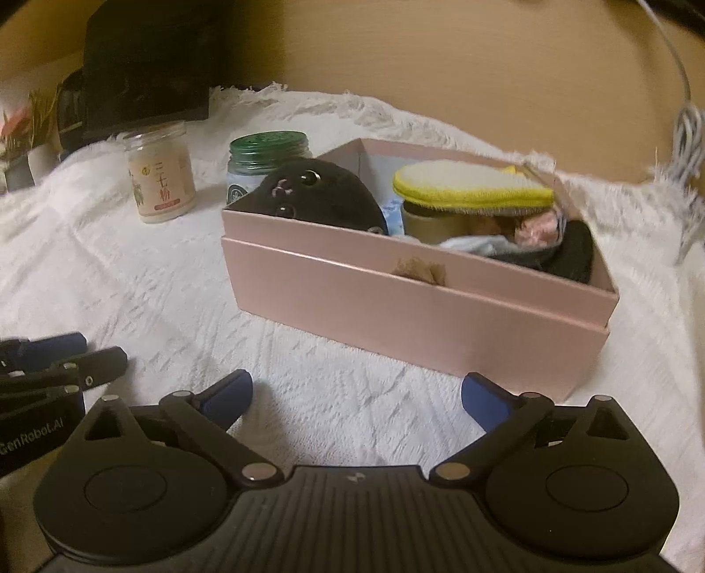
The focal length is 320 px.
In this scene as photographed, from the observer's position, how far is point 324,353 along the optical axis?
153 mm

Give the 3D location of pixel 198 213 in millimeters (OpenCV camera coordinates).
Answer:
(-166, -89, 311)

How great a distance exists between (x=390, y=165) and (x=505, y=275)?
22.0 centimetres

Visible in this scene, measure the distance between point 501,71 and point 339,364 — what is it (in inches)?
13.62

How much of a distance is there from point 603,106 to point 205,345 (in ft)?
1.34

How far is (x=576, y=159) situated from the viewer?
26.7cm

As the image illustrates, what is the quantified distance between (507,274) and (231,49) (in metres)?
0.64

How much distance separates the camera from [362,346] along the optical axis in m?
0.15

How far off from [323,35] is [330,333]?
446 millimetres

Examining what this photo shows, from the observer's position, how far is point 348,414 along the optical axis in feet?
0.41

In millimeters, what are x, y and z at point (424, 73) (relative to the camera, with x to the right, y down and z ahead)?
(83, -268, 319)

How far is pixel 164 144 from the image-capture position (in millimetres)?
274

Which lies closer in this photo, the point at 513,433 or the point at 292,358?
the point at 513,433

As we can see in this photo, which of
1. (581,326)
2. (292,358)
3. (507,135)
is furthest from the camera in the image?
(507,135)

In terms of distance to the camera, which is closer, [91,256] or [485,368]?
[485,368]

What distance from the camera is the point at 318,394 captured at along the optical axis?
0.443 ft

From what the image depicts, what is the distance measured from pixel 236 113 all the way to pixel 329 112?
0.17 m

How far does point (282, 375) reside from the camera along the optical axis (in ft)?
0.47

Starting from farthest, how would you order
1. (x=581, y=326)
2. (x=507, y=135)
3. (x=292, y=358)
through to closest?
(x=507, y=135) → (x=292, y=358) → (x=581, y=326)

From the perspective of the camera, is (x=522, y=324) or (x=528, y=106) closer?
(x=522, y=324)

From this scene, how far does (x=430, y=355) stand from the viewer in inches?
5.28

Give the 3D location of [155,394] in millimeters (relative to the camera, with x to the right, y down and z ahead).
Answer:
(-97, 47, 132)

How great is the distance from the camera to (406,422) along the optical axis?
0.12m
